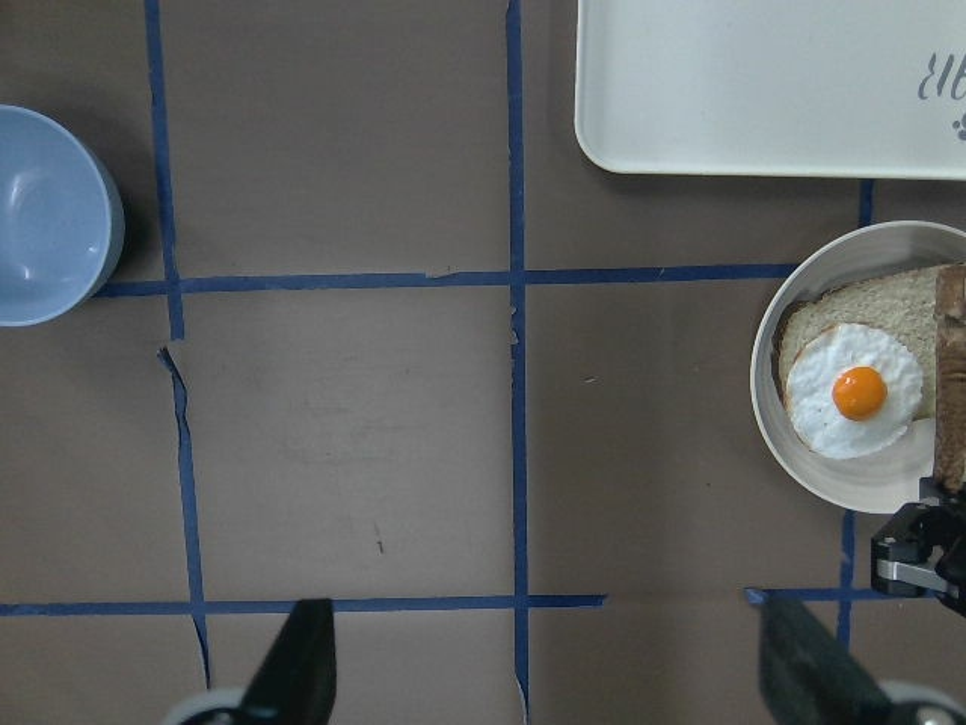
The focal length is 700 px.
From the image, the width of the fried egg is estimated at 89 mm.
The 3D distance between the fried egg at (853, 388) and the round off-white plate at (877, 482) comes to 82 mm.
